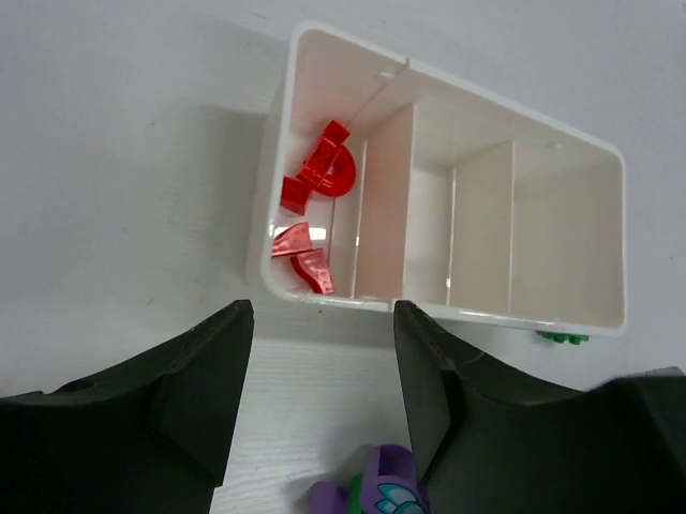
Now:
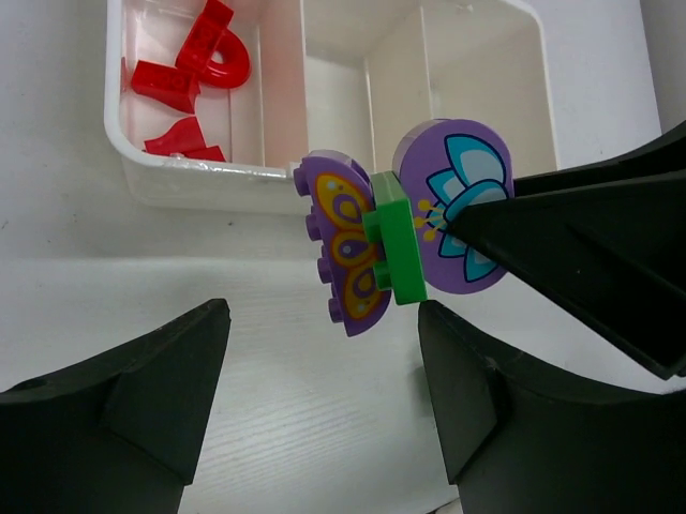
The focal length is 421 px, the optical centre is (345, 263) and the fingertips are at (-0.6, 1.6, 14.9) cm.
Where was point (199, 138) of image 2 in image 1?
[308, 243]
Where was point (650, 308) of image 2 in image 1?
out of view
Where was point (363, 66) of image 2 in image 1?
[451, 175]
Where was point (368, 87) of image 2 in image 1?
[453, 192]
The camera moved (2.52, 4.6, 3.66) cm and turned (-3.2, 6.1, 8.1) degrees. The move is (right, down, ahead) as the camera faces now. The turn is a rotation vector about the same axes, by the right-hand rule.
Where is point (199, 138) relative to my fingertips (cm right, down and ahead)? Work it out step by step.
In image 1: (308, 243)
Lens distortion: small
Corrected for the turn = (308, 243) rotated by (3.2, -6.1, -8.1) degrees = (258, 228)
Shift in y = 228 - 138 = 90 px
Pixels from centre = 228 - 263 = -35 px
Depth = (focal length · move down - pixels from centre · move ahead) / shift = (421 · 4.6 - (-35) · 3.66) / 90 = (1936.6 - (-128.1)) / 90 = 2064.7 / 90 = 22.9 cm
Right of the camera = (x - centre x) · depth / focal length = (199 - 345) · 22.9 / 421 = -7.9 cm
Down from the camera = (y - centre y) · depth / focal length = (138 - 263) · 22.9 / 421 = -6.8 cm
Offset = (right, down, depth) - fingertips = (-7.9, -6.8, 22.9) - (-0.6, 1.6, 14.9) = (-7.3, -8.4, 8.0) cm
Would the fingertips close on that exact spot? no
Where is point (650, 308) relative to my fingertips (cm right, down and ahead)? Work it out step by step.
In image 1: out of view, so can't triangulate
Depth by eye ≈ 13.4 cm
Right of the camera = (x - centre x) · depth / focal length = (650 - 345) · 13.4 / 421 = 9.7 cm
Down from the camera = (y - centre y) · depth / focal length = (308 - 263) · 13.4 / 421 = 1.4 cm
Offset = (right, down, depth) - fingertips = (9.7, 1.4, 13.4) - (-0.6, 1.6, 14.9) = (10.3, -0.2, -1.5) cm
Would the fingertips close on that exact spot? no
